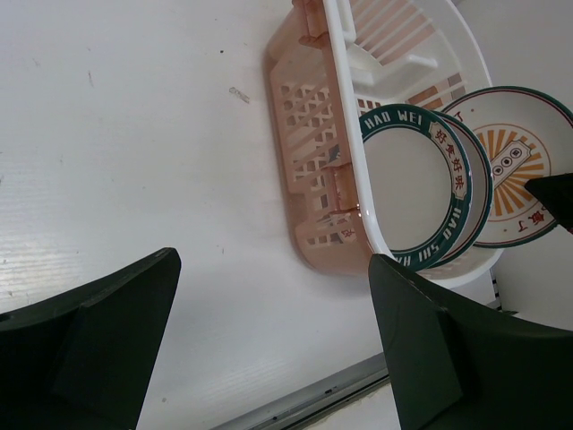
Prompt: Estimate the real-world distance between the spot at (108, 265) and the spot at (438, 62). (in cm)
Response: 54.3

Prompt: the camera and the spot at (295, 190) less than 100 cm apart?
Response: yep

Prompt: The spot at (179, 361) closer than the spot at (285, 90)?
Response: yep

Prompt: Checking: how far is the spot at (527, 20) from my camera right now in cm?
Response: 72.8

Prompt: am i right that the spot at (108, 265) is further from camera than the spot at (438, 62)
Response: nope

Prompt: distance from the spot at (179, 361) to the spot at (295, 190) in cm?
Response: 23.4

